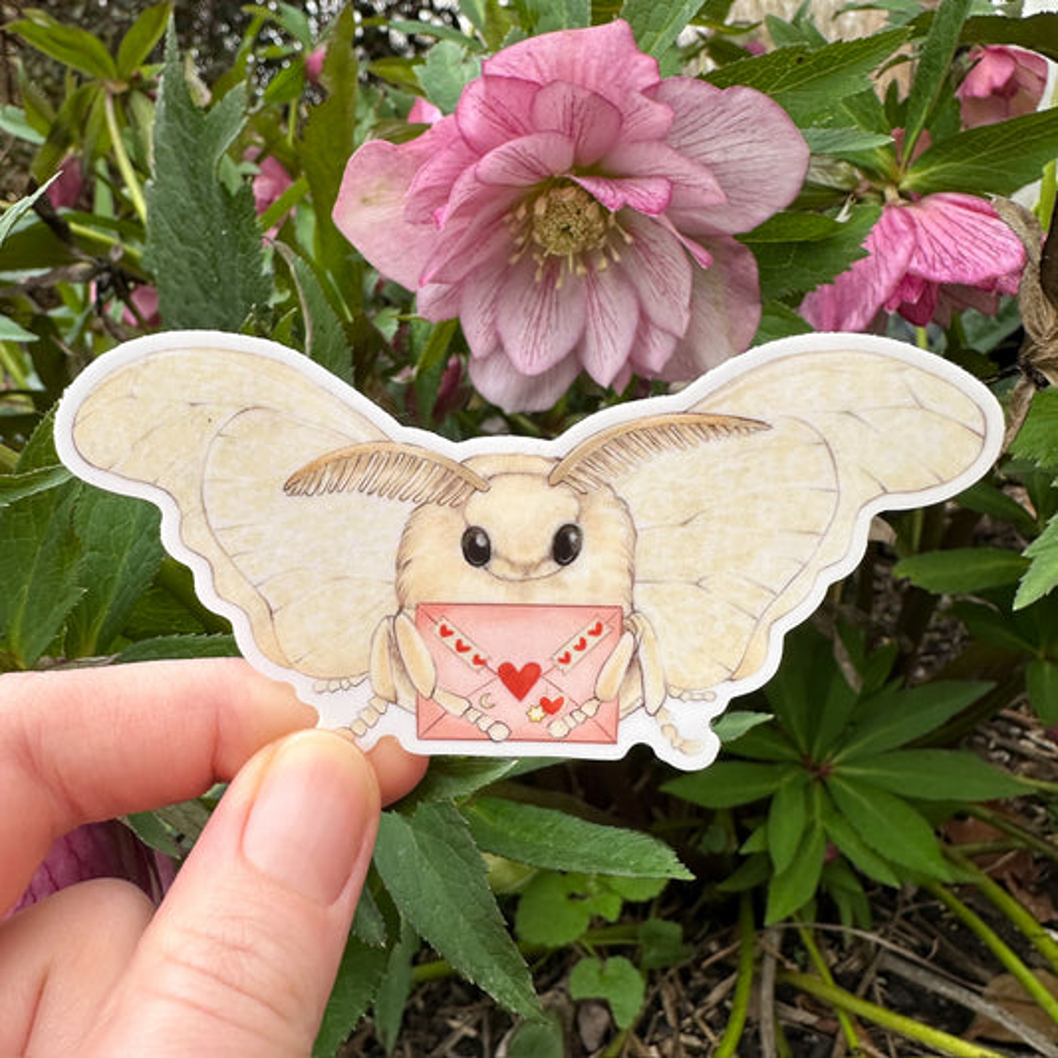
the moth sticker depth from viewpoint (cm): 19.7
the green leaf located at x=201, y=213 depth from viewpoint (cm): 24.6
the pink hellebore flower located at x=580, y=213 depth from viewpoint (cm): 22.8
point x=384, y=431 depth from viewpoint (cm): 19.6
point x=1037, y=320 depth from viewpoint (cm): 21.8
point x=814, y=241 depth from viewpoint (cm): 23.3
